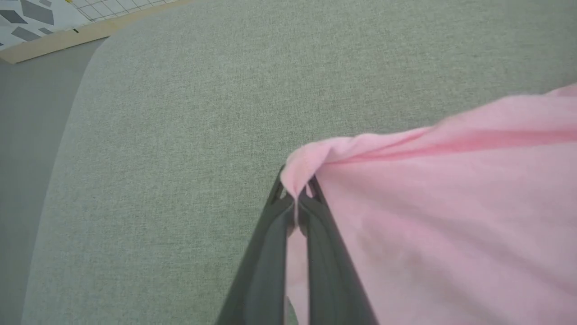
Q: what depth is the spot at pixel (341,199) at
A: About 137 mm.
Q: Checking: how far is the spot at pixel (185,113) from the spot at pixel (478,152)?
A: The distance is about 217 mm.
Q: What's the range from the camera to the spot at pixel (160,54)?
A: The camera is 228 mm from the spot at pixel (160,54).
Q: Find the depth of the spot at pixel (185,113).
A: Estimated at 190 mm.
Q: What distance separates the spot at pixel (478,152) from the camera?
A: Approximately 131 mm.
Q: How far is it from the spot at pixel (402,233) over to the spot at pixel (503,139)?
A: I'd say 86 mm.
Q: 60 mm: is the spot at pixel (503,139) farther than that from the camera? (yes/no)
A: yes
